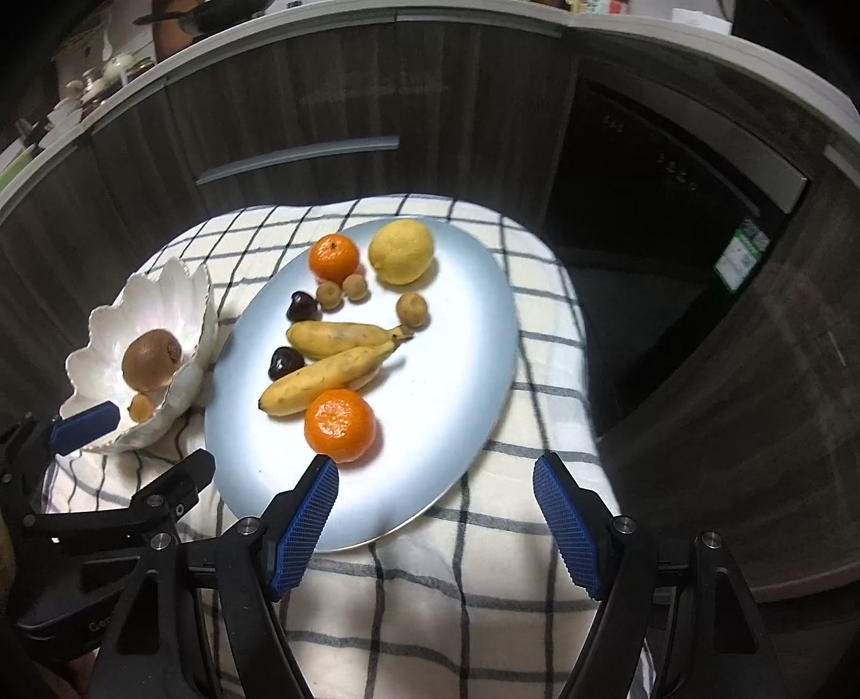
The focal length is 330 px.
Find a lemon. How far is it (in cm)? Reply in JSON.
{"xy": [402, 251], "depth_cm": 25.6}
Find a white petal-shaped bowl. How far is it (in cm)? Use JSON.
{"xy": [156, 301], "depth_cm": 25.2}
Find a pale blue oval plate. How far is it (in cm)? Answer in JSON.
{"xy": [457, 344], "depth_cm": 25.8}
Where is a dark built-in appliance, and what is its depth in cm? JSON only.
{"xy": [672, 215], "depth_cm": 33.9}
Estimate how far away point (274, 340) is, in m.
0.256
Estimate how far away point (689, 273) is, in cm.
33.0
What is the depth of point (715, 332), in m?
0.296
